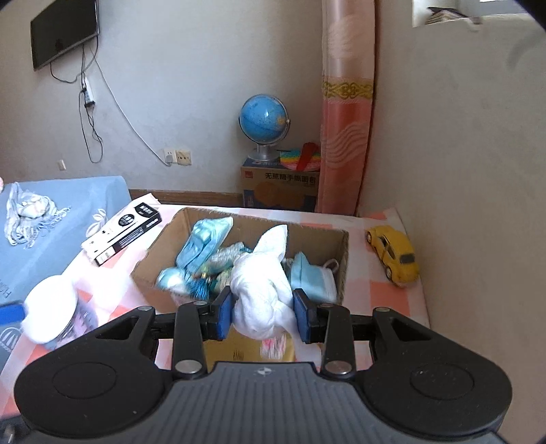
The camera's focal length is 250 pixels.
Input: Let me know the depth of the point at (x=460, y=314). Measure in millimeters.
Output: Roughly 202 millimeters from the viewpoint.
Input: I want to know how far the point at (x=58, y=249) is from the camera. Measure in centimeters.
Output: Roughly 59 centimeters.
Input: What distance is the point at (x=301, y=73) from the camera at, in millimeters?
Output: Depth: 950 millimeters.
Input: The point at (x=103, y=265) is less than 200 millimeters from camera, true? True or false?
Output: false
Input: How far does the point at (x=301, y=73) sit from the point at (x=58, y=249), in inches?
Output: They're about 45 inches apart.
